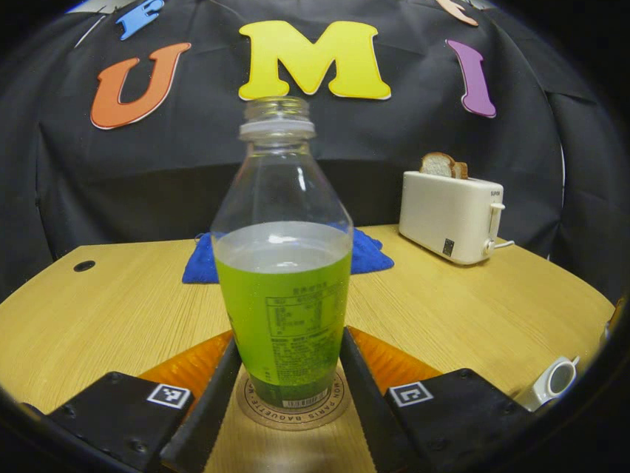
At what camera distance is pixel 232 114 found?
0.382 meters

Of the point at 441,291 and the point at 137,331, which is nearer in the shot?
the point at 137,331

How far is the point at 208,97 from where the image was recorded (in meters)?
0.357

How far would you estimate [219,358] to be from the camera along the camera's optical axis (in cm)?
9.8

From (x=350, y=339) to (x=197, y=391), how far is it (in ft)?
0.293

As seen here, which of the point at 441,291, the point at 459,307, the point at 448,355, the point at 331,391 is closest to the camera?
the point at 331,391

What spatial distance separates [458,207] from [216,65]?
0.554 meters

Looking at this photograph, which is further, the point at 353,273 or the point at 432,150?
the point at 432,150

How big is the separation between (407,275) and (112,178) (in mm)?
624

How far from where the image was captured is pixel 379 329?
0.706ft

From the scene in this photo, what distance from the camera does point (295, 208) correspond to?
84 millimetres

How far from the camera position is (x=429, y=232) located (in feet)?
1.256

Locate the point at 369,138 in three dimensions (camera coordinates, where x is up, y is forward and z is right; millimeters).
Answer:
(238, 453, 122)

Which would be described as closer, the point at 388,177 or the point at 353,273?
the point at 353,273

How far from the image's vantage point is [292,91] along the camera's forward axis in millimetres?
389

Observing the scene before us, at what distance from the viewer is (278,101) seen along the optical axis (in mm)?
80

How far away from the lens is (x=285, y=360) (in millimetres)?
93

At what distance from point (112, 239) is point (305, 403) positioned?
591 mm

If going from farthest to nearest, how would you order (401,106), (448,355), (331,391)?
(401,106) > (448,355) > (331,391)

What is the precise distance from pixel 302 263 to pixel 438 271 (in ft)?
1.047

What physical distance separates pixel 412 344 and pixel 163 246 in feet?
1.562

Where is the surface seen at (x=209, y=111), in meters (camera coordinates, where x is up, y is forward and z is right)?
(0.286, 0.369, -0.202)

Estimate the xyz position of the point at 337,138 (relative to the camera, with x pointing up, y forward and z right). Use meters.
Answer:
(0.228, 0.441, 0.051)
